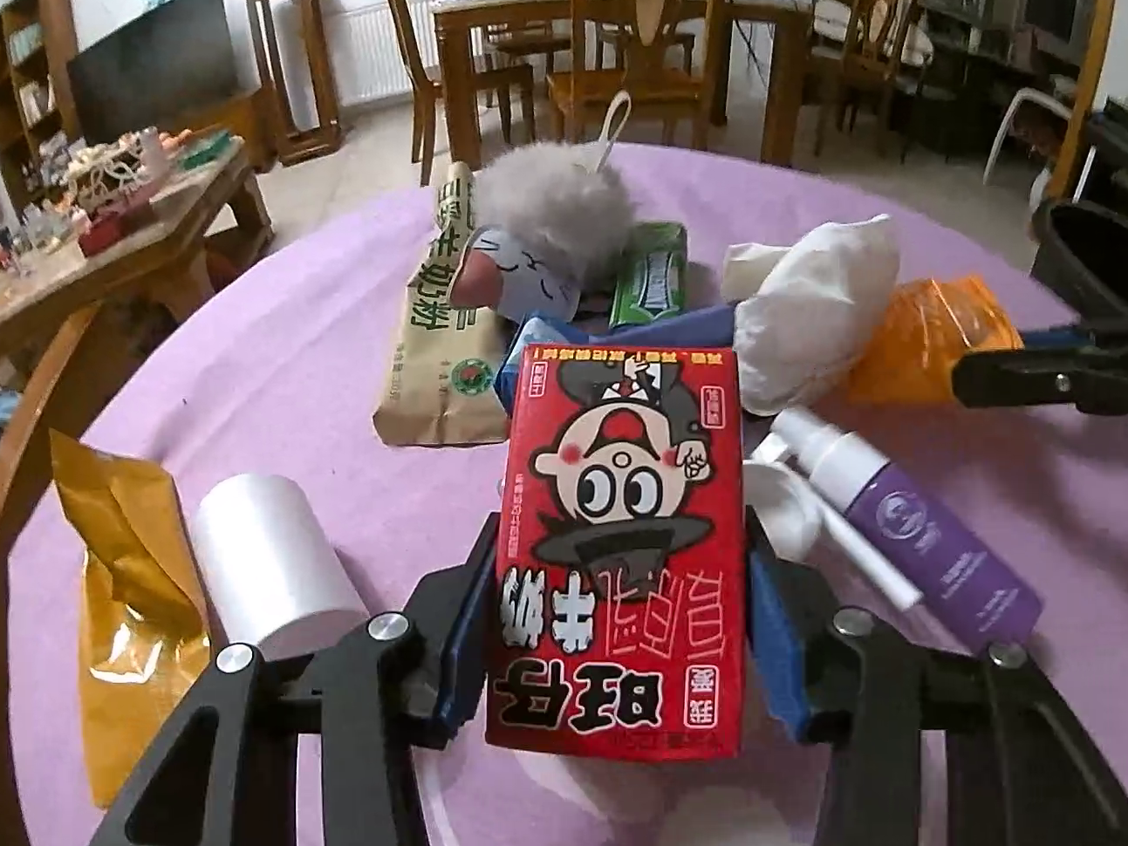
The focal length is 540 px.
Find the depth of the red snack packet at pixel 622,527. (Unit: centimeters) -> ~10.7cm
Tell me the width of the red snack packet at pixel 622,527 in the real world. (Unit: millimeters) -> ~50mm
